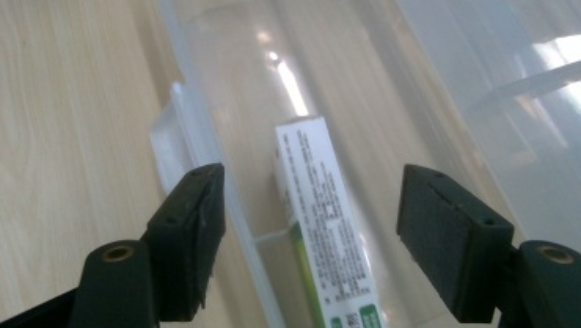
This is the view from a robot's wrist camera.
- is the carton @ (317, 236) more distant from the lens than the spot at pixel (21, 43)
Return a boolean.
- False
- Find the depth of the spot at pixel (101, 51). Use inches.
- Close to 11.3 inches.
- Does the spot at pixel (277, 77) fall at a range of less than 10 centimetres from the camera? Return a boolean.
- False
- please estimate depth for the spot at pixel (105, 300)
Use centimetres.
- The spot at pixel (105, 300) sits about 5.2 centimetres away.
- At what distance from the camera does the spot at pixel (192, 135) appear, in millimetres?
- It's 171 millimetres away.
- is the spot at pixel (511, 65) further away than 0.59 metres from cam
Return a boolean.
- False
